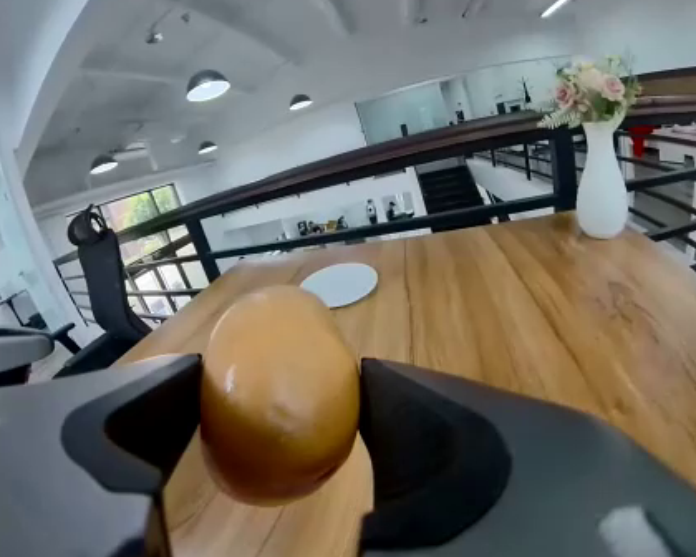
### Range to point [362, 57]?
About 4.44 m.

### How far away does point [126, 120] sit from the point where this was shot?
I'd estimate 3.25 m.

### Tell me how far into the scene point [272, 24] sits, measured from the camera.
I'd estimate 2.90 m.

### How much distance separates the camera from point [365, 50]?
4.31 m, roughly.

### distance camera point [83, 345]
The camera is 1.61 m from point [83, 345].

